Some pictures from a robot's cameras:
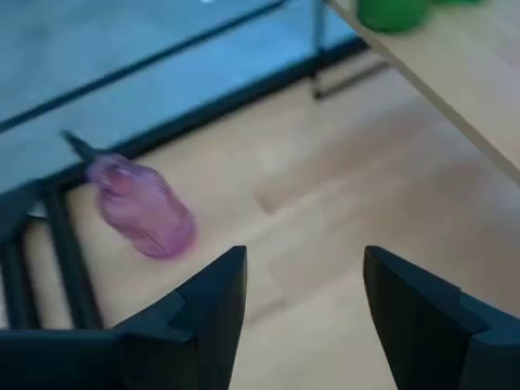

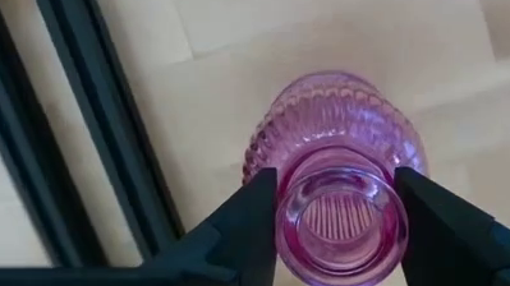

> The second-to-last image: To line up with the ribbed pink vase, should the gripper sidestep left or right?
left
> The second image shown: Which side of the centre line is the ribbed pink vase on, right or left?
right
